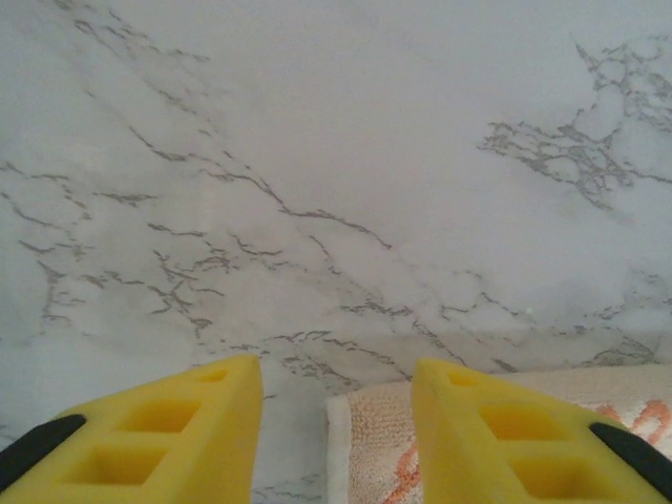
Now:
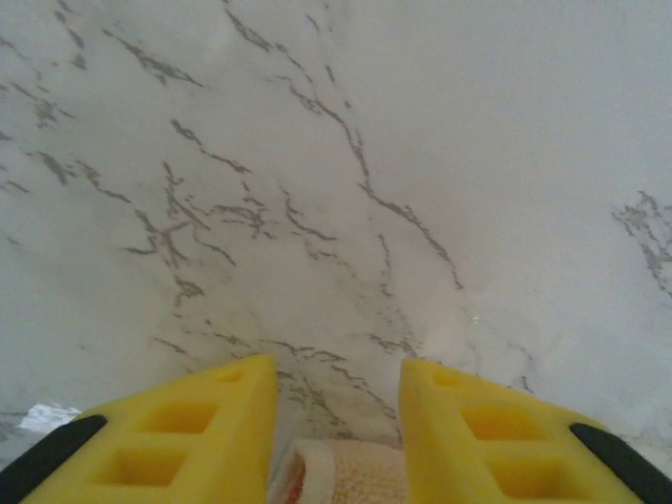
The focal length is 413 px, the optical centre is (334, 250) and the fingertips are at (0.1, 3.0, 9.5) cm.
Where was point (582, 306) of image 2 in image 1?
[497, 220]
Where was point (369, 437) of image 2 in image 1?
[380, 385]
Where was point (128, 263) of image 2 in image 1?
[157, 321]
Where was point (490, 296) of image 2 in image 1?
[417, 242]
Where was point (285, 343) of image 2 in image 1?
[281, 336]
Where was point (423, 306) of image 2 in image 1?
[368, 270]
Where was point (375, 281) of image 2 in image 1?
[323, 268]
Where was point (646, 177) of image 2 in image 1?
[485, 113]
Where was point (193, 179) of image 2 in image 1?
[174, 252]
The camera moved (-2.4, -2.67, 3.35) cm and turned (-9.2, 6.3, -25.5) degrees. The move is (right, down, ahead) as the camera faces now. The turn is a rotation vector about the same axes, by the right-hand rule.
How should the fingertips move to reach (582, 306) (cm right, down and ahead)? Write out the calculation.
In image 1: (497, 220)
Lens distortion: small
With the camera's turn undone = (497, 220) rotated by (9.2, -6.3, 25.5) degrees = (461, 219)
Parallax in x = 461 - 582 = -121 px
Pixels from centre = 461 - 334 = 127 px
Depth = (focal length * move right - pixels from centre * move ahead) / parallax = (413 * (-2.4) - 127 * 3.35) / (-121) = (-991.2 - 425.45) / (-121) = -1416.65 / (-121) = 11.7 cm
Right of the camera = (x - centre x) * depth / focal length = (582 - 334) * 11.7 / 413 = 7.0 cm
Down from the camera = (y - centre y) * depth / focal length = (306 - 250) * 11.7 / 413 = 1.6 cm
Offset = (right, down, depth) - fingertips = (7.0, 1.6, 11.7) - (0.1, 3.0, 9.5) = (6.9, -1.4, 2.2) cm
Would closing now pinch that exact spot? no
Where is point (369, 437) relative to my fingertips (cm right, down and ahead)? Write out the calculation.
In image 1: (380, 385)
Lens distortion: small
With the camera's turn undone = (380, 385) rotated by (9.2, -6.3, 25.5) degrees = (289, 313)
Parallax in y = 313 - 437 = -124 px
Pixels from centre = 313 - 250 = 63 px
Depth = (focal length * move down - pixels from centre * move ahead) / parallax = (413 * (-2.67) - 63 * 3.35) / (-124) = (-1102.71 - 211.05) / (-124) = -1313.76 / (-124) = 10.6 cm
Right of the camera = (x - centre x) * depth / focal length = (369 - 334) * 10.6 / 413 = 0.9 cm
Down from the camera = (y - centre y) * depth / focal length = (437 - 250) * 10.6 / 413 = 4.8 cm
Offset = (right, down, depth) - fingertips = (0.9, 4.8, 10.6) - (0.1, 3.0, 9.5) = (0.8, 1.8, 1.1) cm
Would closing now pinch that exact spot? no
